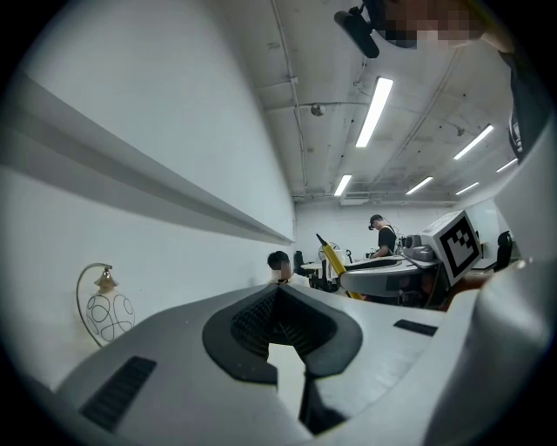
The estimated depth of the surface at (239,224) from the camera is 115.5 cm.
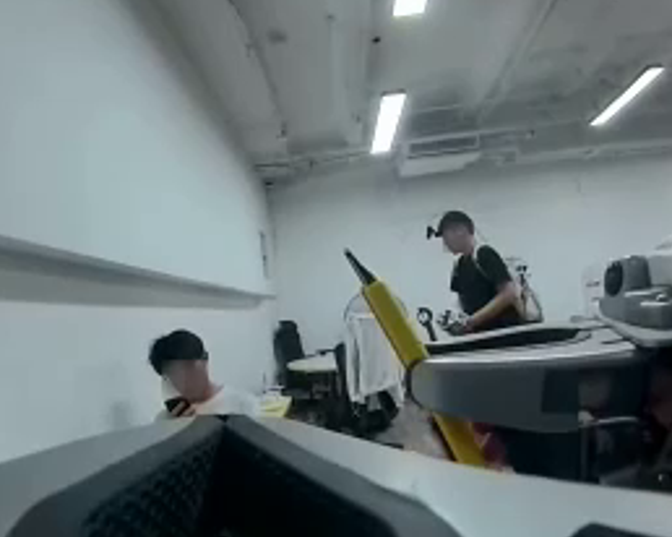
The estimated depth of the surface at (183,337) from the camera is 144.0 cm.
